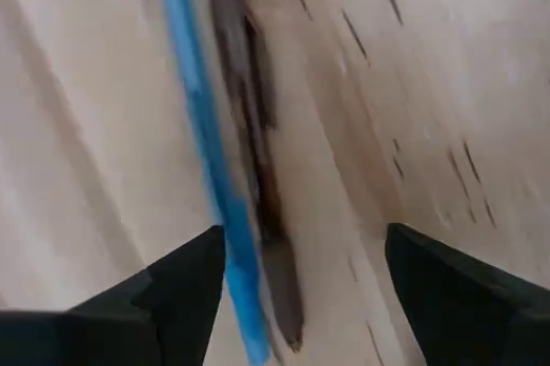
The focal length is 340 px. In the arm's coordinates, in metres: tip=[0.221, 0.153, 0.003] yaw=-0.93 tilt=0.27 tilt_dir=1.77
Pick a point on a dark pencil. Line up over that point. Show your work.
Dark pencil: pixel (267, 203)
Going straight down, the gripper lands at: (311, 224)
Error right in the image ≈ -0.015 m
Error up in the image ≈ 0.006 m
Image right, in the arm's axes = (cos(yaw), sin(yaw)) = (cos(-0.93), sin(-0.93)) = (0.598, -0.802)
Image up, in the arm's axes = (-sin(yaw), cos(yaw)) = (0.802, 0.598)
Move = error right · image right + error up · image up = -0.015 · (0.598, -0.802) + 0.006 · (0.802, 0.598) = (-0.004, 0.016) m
Target = tip + move = (0.221, 0.153) + (-0.004, 0.016) = (0.217, 0.169) m
Length of the move = √((-0.004)² + 0.016²) = 0.016 m
Already lined up (within 0.02 m)? 0.016 < 0.02, so yes
